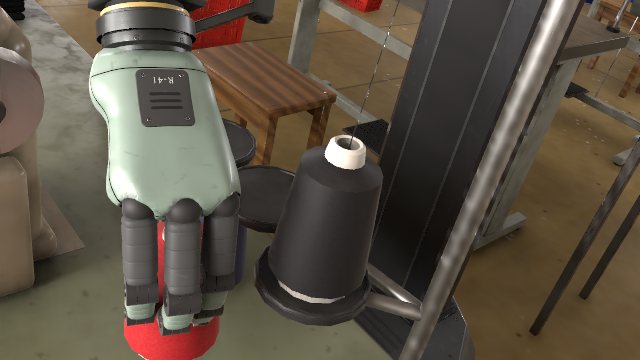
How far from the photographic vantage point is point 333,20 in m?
3.721

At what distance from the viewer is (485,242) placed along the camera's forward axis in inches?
80.67

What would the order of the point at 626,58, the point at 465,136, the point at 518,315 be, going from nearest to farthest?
the point at 465,136 → the point at 518,315 → the point at 626,58

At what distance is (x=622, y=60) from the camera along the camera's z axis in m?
4.273

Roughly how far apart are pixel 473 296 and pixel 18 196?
1571 mm

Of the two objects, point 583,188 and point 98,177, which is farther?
point 583,188

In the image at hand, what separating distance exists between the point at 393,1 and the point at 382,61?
47.38 inches

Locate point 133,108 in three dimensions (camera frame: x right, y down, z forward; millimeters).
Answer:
(-117, -45, 378)

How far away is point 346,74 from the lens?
307.0 cm

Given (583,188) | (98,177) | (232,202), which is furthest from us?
(583,188)

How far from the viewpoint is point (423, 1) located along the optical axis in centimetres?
167.9

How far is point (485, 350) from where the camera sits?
1.676 metres

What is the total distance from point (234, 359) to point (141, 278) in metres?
0.205

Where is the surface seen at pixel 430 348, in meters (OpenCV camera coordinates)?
(0.236, 0.359, 1.288)

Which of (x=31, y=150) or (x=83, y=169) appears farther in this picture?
(x=83, y=169)

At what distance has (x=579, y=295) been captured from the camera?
1.956 m

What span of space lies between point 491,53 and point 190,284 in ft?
2.637

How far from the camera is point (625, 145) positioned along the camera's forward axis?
3.044m

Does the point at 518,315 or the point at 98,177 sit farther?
the point at 518,315

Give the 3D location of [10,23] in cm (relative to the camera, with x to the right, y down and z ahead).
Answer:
(-24.3, -12.3, 47.4)

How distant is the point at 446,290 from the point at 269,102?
1.241 meters

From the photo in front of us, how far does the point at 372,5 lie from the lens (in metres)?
4.010

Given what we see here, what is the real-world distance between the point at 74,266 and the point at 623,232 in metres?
1.661
